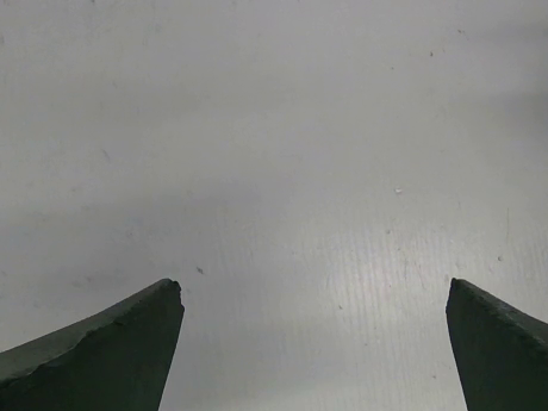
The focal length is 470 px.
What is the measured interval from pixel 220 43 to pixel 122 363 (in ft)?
0.81

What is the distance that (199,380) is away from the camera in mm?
280

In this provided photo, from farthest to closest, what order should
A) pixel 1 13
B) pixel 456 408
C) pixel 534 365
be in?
pixel 1 13, pixel 456 408, pixel 534 365

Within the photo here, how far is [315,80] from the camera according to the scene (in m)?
0.31

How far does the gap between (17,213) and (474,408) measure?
273mm

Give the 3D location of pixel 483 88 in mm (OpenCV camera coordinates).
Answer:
(143, -80, 311)

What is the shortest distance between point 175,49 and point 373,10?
0.13 m

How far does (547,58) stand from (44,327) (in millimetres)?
371

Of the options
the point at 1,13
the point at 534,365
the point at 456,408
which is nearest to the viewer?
the point at 534,365

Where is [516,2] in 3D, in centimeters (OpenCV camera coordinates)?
(17.1, -14.3, 32.0)

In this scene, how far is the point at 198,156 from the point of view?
0.977 feet

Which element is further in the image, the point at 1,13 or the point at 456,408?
the point at 1,13

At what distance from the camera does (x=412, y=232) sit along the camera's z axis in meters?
0.30

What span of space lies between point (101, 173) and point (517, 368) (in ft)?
0.86

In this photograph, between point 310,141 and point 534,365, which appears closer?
point 534,365

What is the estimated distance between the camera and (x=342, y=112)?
0.30 metres

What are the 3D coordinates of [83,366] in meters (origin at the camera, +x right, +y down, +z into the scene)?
(-0.035, 0.030, 0.089)

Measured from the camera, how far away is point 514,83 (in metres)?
0.31

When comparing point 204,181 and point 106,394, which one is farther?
point 204,181

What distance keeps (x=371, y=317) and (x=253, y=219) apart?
0.316 ft

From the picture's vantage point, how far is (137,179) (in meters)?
0.29

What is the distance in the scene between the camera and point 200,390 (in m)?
0.28

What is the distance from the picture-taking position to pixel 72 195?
29.2cm
